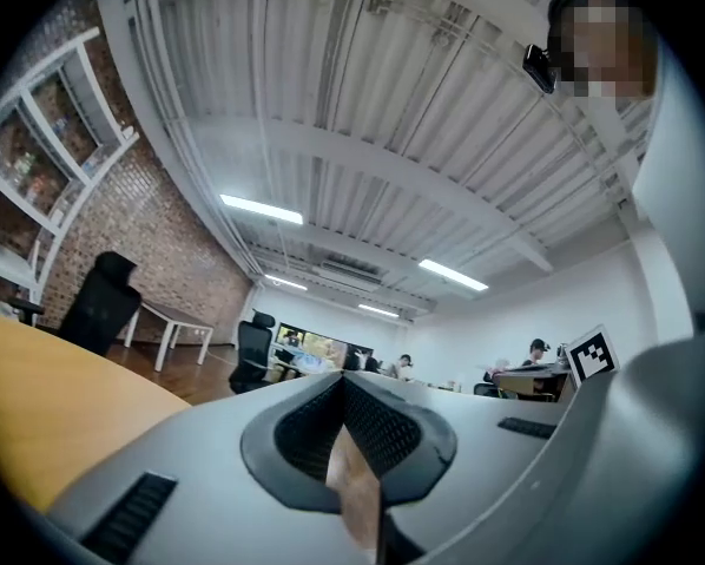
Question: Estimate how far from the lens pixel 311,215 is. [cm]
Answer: 276.3cm

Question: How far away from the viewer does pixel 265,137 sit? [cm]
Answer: 132.2cm

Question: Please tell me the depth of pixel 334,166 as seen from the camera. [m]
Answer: 1.841m

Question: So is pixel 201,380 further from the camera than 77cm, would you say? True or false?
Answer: true

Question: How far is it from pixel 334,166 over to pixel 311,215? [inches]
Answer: 41.6in

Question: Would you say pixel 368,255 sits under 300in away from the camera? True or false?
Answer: true

